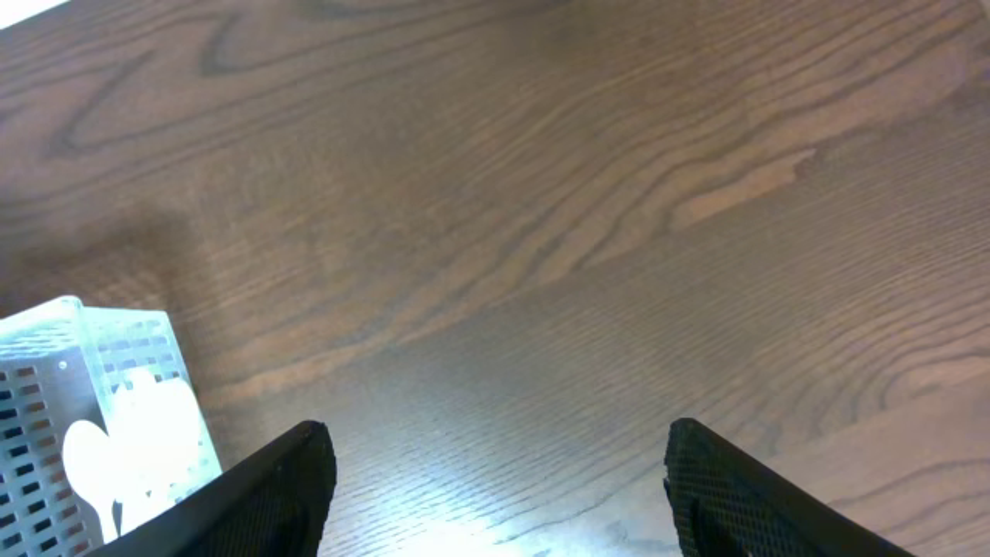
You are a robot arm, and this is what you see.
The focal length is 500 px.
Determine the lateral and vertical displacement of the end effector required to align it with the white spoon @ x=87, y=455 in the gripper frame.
297 millimeters left and 200 millimeters down
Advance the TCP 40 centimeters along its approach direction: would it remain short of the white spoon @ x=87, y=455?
No
